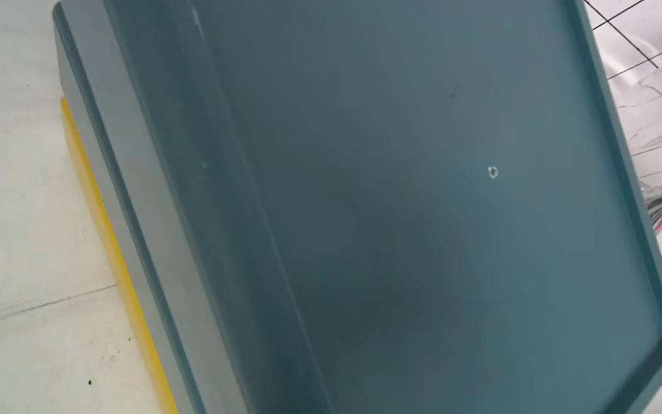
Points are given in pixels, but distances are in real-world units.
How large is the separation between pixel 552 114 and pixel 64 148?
27.2cm

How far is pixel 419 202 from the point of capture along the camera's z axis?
124 mm

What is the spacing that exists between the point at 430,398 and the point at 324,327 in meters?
0.036

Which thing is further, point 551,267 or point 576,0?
point 576,0

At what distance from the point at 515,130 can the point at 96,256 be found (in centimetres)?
24.8

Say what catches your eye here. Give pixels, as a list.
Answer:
- yellow strip (122,268)

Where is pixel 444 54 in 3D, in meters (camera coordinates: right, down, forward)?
(0.038, -0.046, 0.140)

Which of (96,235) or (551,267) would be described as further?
(96,235)

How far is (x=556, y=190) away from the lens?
6.07 inches

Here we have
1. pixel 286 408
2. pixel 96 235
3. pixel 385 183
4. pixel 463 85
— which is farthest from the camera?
pixel 96 235

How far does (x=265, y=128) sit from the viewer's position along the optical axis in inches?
4.22

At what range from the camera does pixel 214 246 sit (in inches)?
3.58

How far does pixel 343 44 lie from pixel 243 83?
3.2 centimetres

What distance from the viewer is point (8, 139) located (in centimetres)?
27.6

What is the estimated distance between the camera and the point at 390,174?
0.399 ft

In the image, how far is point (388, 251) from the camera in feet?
0.381

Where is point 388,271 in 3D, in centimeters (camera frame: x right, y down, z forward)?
(1.6, 1.6, 11.5)

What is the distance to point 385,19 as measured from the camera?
0.132 metres
